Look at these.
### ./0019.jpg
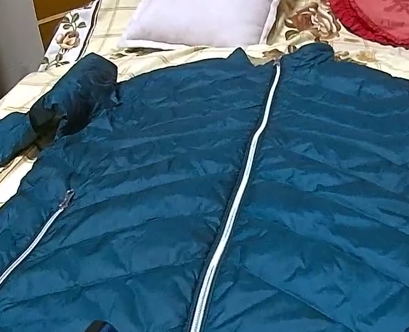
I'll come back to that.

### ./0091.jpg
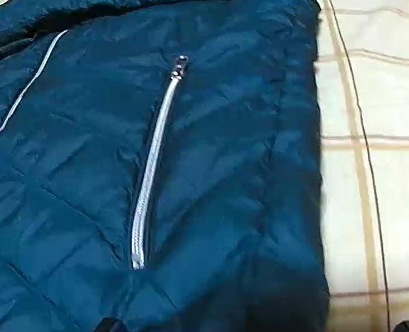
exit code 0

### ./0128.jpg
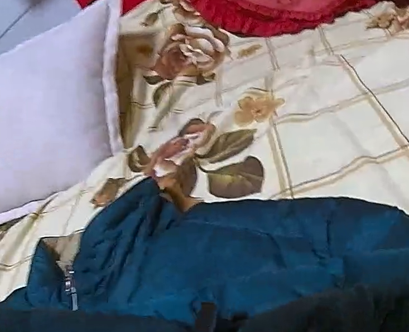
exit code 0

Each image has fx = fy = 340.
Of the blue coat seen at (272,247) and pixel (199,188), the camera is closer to the blue coat seen at (272,247).
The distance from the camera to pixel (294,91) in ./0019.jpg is 49.0 cm.
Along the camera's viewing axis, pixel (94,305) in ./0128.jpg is 24.0 cm out.
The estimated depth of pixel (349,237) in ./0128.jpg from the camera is 17.1 cm.
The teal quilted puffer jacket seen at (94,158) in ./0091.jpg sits 20.2 cm from the camera.
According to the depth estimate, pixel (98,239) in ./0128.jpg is 25.5 cm from the camera.
